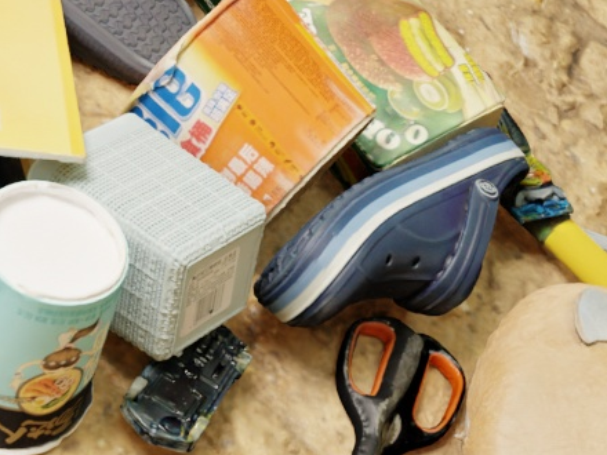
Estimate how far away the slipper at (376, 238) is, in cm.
80.4
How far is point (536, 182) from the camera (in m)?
0.899
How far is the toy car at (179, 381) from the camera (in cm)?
71.8
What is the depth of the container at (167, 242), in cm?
72.0
